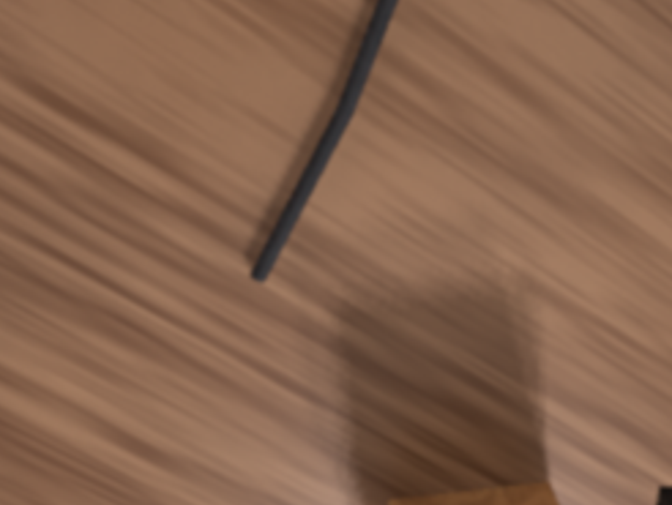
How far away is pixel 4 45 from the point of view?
0.714 feet

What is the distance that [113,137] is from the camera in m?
0.227

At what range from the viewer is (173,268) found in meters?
0.240

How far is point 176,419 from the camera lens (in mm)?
255
